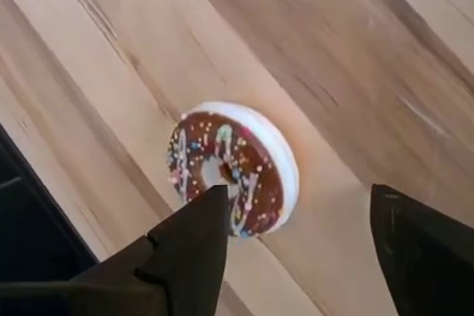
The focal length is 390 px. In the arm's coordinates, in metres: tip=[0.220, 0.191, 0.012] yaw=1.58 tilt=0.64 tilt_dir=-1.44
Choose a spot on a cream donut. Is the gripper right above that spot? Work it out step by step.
Cream donut: at (229, 150)
Where the gripper would land: (342, 165)
Error right in the picture ≈ -0.029 m
Error up in the picture ≈ 0.006 m
Picture right, in the arm's axes = (cos(yaw), sin(yaw)) = (cos(1.58), sin(1.58)) = (-0.009, 1.000)
Picture up, in the arm's axes = (-sin(yaw), cos(yaw)) = (-1.000, -0.009)
Move = error right × picture right + error up × picture up = -0.029 × (-0.009, 1.000) + 0.006 × (-1.000, -0.009) = (-0.006, -0.029) m
Goal = tip + move = (0.220, 0.191) + (-0.006, -0.029) = (0.214, 0.162) m
Length of the move = √((-0.006)² + (-0.029)²) = 0.030 m
Lined up (within 0.02 m)? 0.030 ≥ 0.02, so no
